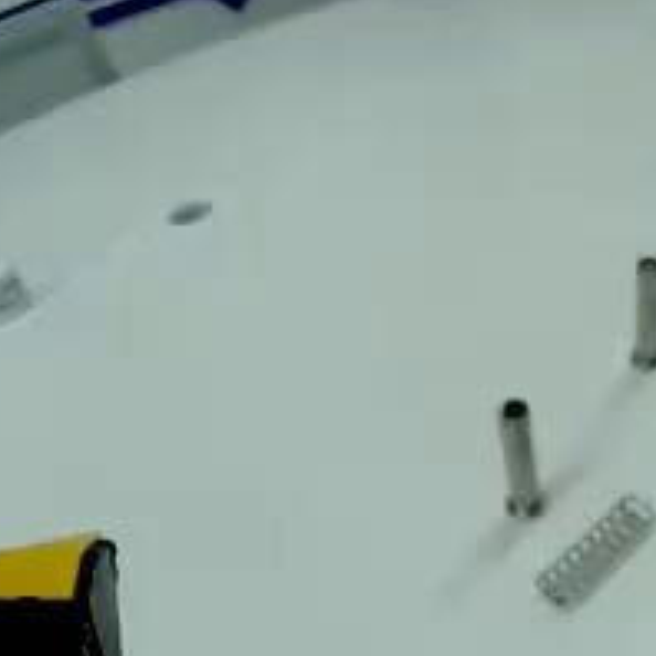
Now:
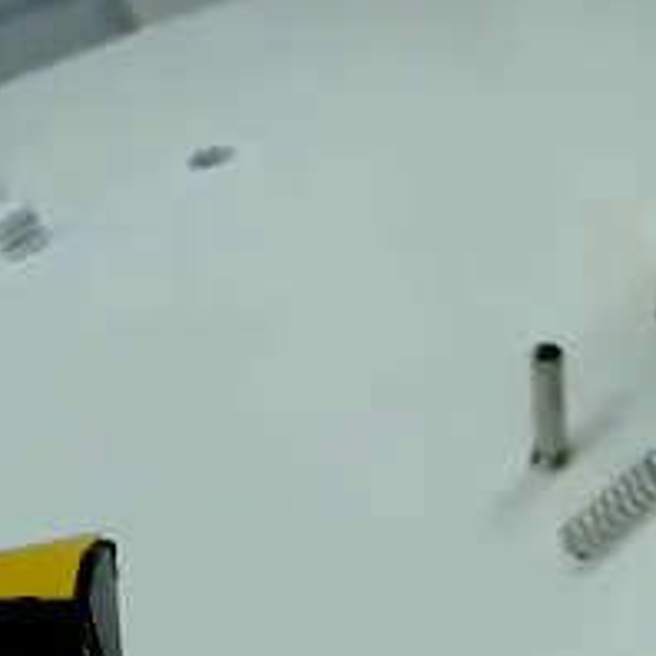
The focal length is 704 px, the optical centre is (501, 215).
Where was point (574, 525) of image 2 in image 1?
[551, 572]
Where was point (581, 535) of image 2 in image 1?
[557, 581]
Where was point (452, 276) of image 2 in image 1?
[428, 326]
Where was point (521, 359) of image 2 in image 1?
[490, 415]
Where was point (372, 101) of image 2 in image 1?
[348, 148]
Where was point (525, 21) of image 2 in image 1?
[498, 59]
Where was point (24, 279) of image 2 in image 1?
[14, 338]
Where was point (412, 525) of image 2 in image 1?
[394, 575]
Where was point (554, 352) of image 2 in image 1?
[521, 408]
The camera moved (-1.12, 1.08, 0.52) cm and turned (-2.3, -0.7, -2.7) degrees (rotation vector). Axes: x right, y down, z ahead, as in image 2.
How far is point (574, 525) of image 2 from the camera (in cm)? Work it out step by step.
In image 1: (551, 572)
Lens distortion: too large to triangulate
Estimated depth ≈ 23.3 cm
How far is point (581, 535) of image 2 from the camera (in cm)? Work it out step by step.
In image 1: (557, 581)
Lens distortion: too large to triangulate
Estimated depth ≈ 23.0 cm
